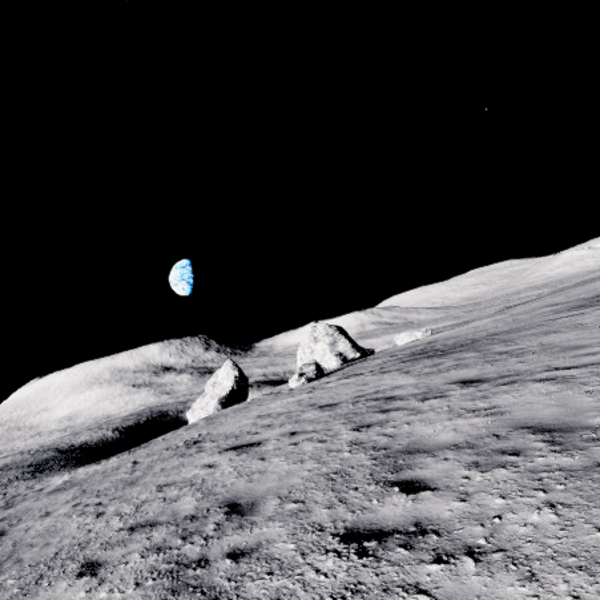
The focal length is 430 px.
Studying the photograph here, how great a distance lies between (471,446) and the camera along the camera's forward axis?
17.4 feet

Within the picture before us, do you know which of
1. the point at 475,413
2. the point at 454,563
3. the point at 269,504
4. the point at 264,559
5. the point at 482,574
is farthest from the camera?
the point at 475,413

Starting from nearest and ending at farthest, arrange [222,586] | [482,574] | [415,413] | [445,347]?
[482,574] → [222,586] → [415,413] → [445,347]

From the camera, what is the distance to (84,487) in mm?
12022

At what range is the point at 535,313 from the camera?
68.4 feet

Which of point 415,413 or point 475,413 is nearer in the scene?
point 475,413

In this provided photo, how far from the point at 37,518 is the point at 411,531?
9583 mm

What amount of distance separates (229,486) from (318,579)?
375cm

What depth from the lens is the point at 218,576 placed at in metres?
3.84

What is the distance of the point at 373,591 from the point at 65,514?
8.38 metres

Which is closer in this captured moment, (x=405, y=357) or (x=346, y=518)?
(x=346, y=518)

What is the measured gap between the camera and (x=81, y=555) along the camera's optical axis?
5693 mm

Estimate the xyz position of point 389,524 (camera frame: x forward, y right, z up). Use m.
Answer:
(3.88, 0.86, -2.18)

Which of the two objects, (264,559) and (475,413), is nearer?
(264,559)

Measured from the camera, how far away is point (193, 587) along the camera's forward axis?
149 inches

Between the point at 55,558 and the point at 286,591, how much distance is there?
4.59 m

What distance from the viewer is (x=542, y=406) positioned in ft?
19.6

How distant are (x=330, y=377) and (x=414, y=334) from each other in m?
15.8

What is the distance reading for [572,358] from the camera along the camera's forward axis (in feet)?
27.3

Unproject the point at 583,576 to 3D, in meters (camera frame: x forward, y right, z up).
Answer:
(2.57, 1.84, -1.81)

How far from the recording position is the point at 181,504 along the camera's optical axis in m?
6.61

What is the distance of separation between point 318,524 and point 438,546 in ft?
4.64

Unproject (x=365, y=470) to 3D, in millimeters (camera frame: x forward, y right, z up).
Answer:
(5563, 886, -2348)
